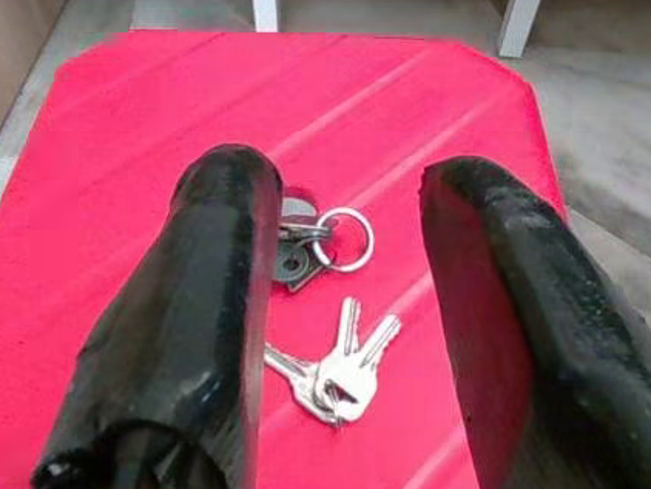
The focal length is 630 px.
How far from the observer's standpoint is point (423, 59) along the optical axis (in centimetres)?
33.8

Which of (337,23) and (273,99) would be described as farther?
(337,23)

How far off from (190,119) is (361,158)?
92mm

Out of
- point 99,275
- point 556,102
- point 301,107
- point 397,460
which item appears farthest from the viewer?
point 556,102

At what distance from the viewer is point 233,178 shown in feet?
0.261

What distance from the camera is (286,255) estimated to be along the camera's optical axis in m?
0.251

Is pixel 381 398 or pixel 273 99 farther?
pixel 273 99

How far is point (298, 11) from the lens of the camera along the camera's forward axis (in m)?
1.062

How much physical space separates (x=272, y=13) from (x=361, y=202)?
774 millimetres

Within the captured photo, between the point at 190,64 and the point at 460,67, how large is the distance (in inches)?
5.94

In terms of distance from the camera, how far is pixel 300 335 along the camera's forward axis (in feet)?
0.794

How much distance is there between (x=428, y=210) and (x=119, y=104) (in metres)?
0.266

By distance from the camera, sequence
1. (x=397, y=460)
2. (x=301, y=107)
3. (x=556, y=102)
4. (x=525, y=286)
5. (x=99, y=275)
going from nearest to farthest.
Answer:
(x=525, y=286)
(x=397, y=460)
(x=99, y=275)
(x=301, y=107)
(x=556, y=102)

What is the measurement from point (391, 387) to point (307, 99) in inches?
6.35

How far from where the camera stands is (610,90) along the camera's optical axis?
95.8cm

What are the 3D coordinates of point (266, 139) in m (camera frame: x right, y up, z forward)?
(-0.031, 0.053, 0.305)

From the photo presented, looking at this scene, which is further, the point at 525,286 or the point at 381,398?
the point at 381,398

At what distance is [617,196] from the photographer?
0.843 meters

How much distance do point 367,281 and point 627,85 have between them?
2.921 ft

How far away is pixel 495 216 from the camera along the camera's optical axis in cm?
7.2

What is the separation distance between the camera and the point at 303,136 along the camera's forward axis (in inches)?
12.04

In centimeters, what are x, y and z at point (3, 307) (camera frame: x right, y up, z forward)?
(-13.5, -2.6, 25.6)

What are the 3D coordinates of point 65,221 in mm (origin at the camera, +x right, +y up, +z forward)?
(-120, 11, 279)
